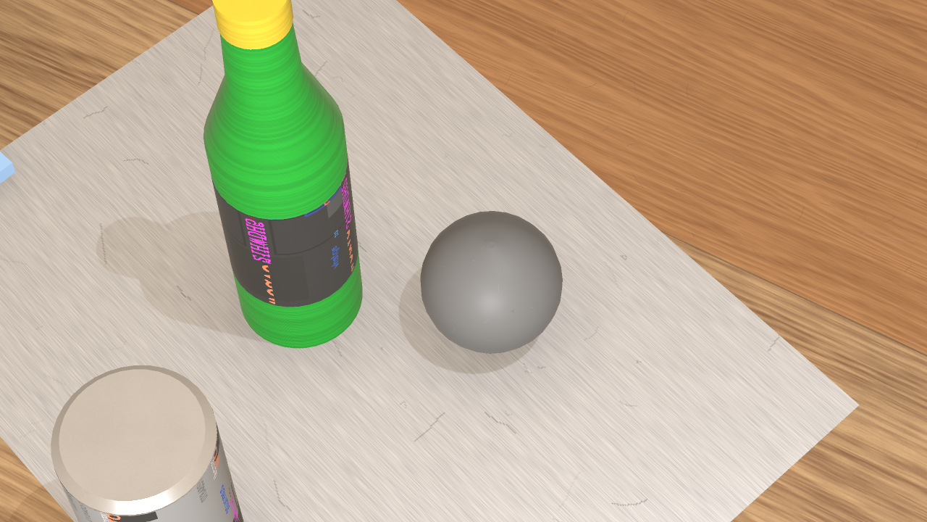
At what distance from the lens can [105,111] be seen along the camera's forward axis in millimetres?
984

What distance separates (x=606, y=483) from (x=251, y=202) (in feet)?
0.70

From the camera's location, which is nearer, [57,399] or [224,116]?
[224,116]

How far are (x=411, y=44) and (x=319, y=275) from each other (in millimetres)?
193

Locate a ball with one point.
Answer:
[491,282]

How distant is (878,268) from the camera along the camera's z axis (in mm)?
2009

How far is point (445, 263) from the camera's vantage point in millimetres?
865

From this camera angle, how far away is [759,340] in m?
0.91

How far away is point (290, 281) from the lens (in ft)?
2.81

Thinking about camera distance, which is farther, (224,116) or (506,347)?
(506,347)

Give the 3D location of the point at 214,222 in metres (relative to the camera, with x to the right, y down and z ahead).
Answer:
(-0.125, -0.019, 0.948)

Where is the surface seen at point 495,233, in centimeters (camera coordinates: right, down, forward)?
(1.4, -1.3, 86.4)

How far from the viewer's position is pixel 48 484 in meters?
0.87

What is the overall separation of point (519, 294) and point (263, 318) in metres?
0.12

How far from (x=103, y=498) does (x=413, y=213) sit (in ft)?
0.88

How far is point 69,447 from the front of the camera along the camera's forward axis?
0.75 metres

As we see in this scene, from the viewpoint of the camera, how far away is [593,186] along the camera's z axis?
0.96 metres

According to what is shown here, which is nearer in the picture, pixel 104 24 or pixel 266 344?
pixel 266 344
